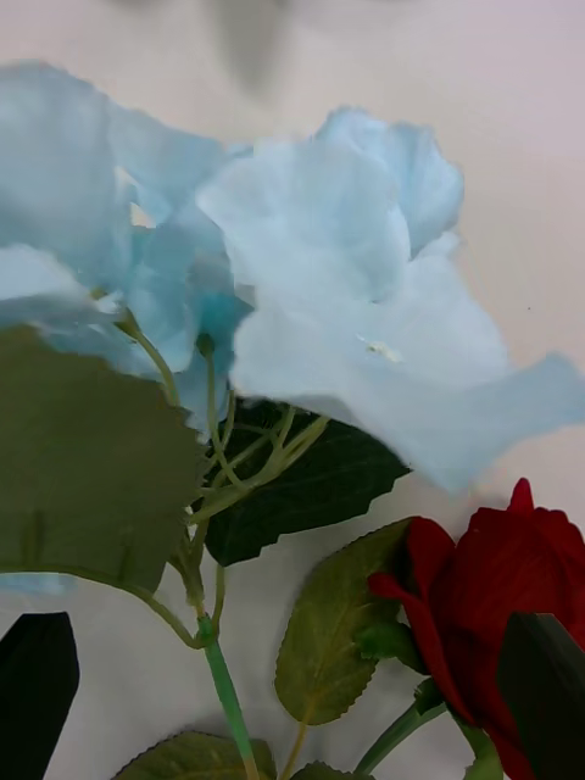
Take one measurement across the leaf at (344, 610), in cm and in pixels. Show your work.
Physical size ≈ 7.0 cm
Edges: (301, 722), (375, 531)
Apparent size = √((375 − 301)² + (722 − 531)²) = 205 px
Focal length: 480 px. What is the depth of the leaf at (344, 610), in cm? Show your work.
Distance = focal length × physical size / apparent size = 480 × 7.0 / 205 = 16.4 cm
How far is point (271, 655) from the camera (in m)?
0.171
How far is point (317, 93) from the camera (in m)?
0.187
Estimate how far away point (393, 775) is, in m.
0.176
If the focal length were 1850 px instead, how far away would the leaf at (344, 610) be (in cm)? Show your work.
Distance = focal length × physical size / apparent size = 1850 × 7.0 / 205 = 63.2 cm
